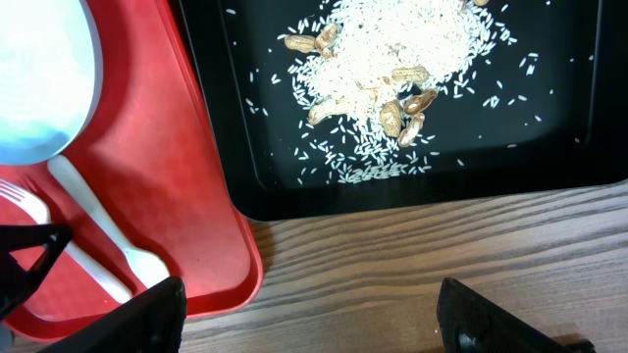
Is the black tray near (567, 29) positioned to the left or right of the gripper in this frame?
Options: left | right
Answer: right
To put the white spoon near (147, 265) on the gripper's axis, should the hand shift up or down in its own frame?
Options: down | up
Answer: down
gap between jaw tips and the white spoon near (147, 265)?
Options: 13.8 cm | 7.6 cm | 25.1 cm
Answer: 25.1 cm
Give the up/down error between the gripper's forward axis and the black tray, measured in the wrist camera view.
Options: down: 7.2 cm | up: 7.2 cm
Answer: up: 7.2 cm
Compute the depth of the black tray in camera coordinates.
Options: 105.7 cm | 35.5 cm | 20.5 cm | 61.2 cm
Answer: 20.5 cm
